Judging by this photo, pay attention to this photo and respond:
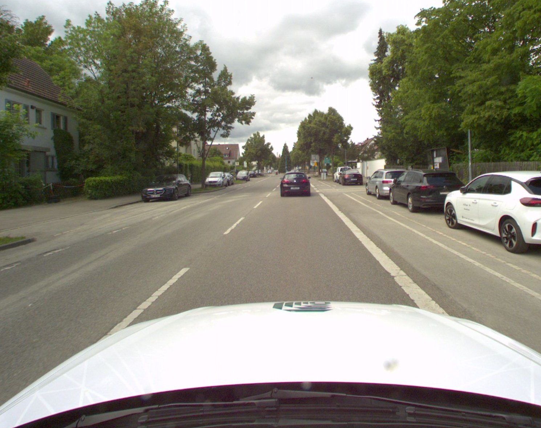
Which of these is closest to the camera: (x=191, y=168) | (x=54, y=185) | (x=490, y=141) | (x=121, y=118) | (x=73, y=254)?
(x=73, y=254)

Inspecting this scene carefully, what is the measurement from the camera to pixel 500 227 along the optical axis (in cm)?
643

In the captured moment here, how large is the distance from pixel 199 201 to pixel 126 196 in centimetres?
687

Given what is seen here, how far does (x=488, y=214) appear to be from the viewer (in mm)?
6854

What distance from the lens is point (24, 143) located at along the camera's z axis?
22796 mm

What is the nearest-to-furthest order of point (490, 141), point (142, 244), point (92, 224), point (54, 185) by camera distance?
point (142, 244) → point (92, 224) → point (490, 141) → point (54, 185)

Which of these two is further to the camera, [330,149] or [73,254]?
[330,149]

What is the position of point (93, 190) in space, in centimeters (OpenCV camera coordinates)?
(-978, -137, 2045)

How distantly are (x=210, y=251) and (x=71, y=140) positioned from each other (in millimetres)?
25790

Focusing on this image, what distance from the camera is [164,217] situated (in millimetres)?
12743

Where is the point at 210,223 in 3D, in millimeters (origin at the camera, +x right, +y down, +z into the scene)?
(-1736, 239, 10707)

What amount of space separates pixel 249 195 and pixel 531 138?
14912 millimetres

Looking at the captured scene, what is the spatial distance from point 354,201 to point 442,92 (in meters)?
8.79

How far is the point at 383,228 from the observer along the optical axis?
28.7 feet

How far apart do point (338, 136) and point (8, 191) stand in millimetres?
33167

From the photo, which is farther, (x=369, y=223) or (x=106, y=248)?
(x=369, y=223)

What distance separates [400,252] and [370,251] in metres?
0.55

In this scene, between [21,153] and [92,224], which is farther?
[21,153]

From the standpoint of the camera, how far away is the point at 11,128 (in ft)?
57.7

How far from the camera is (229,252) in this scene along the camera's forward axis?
6978 mm

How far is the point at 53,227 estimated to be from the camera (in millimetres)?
11763

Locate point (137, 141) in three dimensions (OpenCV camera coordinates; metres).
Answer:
(-10.08, -5.53, 27.33)

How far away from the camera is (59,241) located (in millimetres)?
9169
